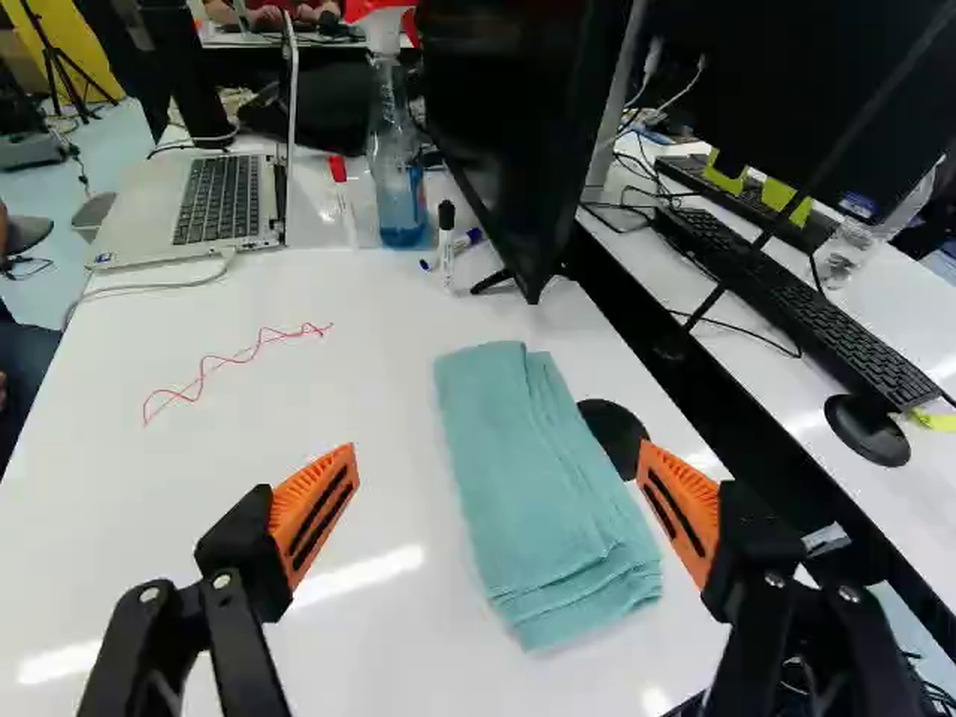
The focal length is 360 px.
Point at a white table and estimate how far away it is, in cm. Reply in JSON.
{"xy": [366, 321], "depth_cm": 42.1}
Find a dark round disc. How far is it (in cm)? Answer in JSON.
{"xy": [611, 429], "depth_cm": 35.6}
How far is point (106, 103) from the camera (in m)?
2.803
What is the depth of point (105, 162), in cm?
218.1
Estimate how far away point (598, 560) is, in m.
0.247
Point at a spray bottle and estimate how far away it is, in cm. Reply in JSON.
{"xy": [398, 172], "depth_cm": 44.7}
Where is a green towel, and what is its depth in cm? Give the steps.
Pixel: (541, 493)
Endpoints: (473, 346), (597, 628)
Apparent size = sqrt((597 - 473)**2 + (628 - 346)**2) = 308 px
Actual size ~ 25.0 cm
Depth = focal length * actual size / apparent size = 360 * 25.0 / 308 = 29.2 cm
